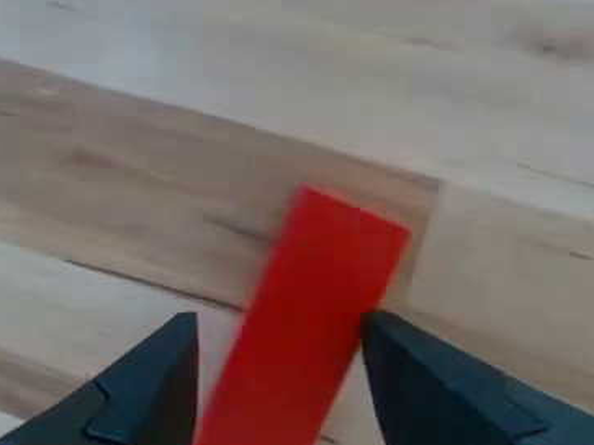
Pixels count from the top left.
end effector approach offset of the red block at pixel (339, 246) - 8mm
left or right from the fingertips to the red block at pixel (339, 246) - Right
